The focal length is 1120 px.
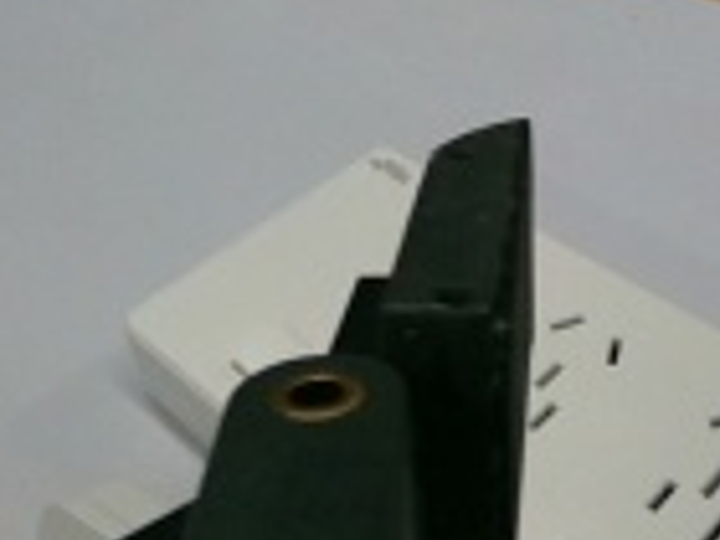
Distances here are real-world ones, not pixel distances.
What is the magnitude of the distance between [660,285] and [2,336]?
0.175 m

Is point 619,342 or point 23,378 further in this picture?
point 23,378

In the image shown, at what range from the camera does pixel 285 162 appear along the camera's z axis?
0.358 m

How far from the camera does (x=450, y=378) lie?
0.248ft

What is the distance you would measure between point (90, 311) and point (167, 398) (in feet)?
0.175

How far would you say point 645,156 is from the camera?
33.1 cm

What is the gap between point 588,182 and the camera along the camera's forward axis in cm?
32.7

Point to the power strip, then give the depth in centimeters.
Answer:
(619,450), 22.7 centimeters

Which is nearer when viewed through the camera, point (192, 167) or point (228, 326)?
point (228, 326)

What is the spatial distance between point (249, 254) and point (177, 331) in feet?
0.091

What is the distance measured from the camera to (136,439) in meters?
0.287

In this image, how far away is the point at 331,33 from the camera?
0.410 m

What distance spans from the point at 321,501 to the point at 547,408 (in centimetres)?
18.0

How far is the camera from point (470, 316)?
74mm

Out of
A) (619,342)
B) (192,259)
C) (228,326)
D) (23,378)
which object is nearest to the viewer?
(619,342)

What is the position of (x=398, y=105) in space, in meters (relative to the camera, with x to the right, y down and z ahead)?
(0.013, -0.054, 0.371)

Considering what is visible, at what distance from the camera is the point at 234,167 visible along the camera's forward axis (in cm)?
36.1

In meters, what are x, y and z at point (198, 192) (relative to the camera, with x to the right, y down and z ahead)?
(-0.047, -0.024, 0.354)
